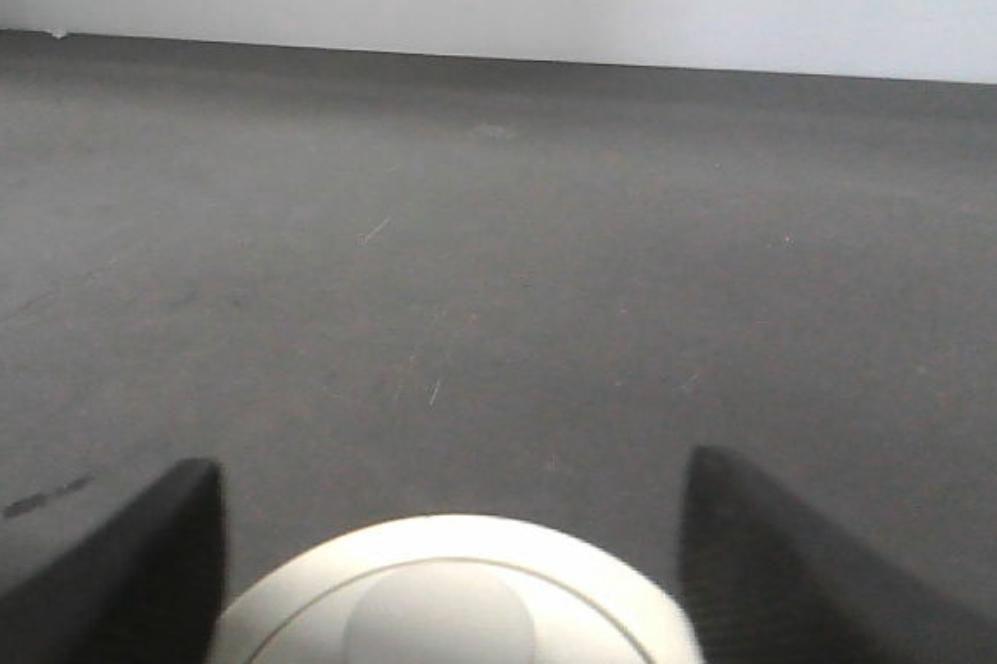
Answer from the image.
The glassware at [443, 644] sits 27 millimeters from the gripper's fingertips.
